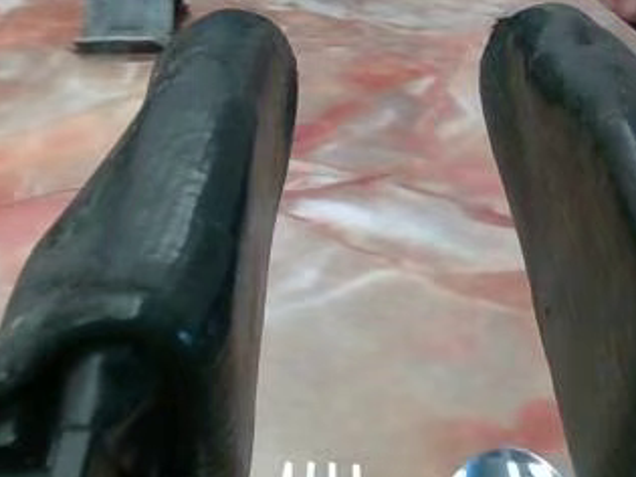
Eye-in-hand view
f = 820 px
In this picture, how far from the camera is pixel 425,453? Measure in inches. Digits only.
9.0
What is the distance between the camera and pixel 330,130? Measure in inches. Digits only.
15.6
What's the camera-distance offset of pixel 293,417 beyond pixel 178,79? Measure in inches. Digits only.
6.5
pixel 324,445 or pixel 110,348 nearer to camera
pixel 110,348
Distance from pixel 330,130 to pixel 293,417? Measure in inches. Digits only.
7.4
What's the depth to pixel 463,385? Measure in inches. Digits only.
9.9
